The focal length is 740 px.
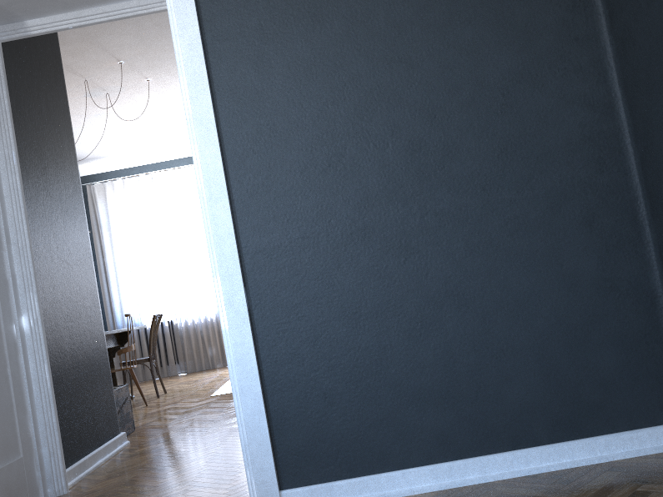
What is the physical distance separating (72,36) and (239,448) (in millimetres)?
3585

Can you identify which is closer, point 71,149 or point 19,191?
point 19,191

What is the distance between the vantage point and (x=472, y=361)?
247 cm

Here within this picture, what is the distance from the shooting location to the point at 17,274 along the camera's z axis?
338cm

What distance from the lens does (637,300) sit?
2.49m

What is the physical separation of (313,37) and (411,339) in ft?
3.54

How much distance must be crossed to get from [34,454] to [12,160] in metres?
1.37

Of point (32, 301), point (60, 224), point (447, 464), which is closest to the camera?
point (447, 464)

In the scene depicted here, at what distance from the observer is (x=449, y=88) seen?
2.53 meters

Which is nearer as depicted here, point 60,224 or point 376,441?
point 376,441

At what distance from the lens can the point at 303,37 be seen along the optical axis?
8.32 feet

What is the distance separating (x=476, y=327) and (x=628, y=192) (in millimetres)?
678

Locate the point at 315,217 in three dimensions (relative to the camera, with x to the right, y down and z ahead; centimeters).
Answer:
(-5, -11, 250)

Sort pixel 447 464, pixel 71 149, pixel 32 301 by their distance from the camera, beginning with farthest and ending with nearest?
pixel 71 149 → pixel 32 301 → pixel 447 464

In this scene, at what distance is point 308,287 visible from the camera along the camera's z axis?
2481 millimetres

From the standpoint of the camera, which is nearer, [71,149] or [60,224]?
[60,224]

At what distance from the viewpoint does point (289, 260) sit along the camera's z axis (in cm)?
249

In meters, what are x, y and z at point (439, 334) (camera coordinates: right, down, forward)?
(0.36, 0.29, 2.47)

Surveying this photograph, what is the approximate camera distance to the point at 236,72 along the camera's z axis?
2529 mm

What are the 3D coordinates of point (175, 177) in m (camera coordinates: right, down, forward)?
(-2.14, -0.98, 10.05)

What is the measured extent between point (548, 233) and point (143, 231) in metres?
8.19

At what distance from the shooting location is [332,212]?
8.20 feet

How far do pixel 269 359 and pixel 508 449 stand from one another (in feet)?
2.74
